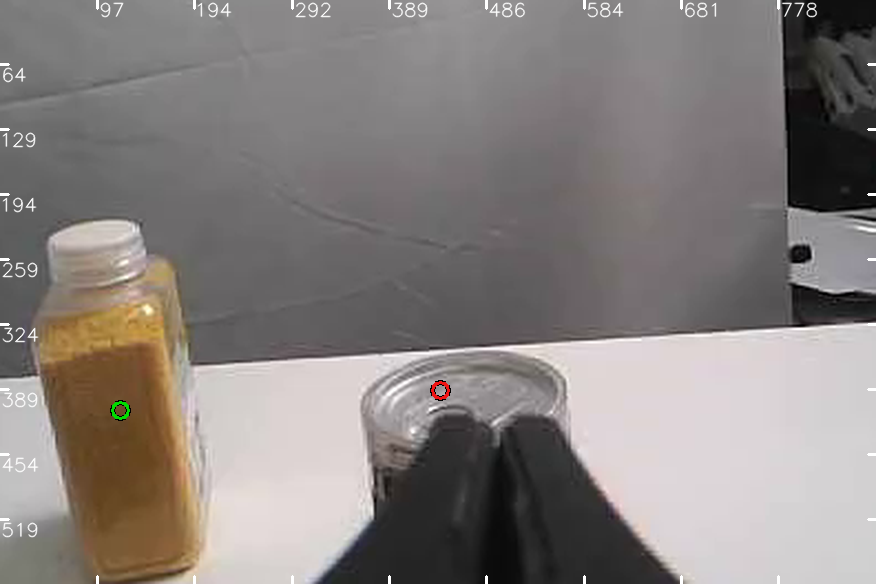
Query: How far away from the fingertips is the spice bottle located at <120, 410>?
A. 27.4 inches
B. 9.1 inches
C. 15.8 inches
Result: C. 15.8 inches
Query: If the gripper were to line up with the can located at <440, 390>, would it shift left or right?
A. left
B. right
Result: A. left
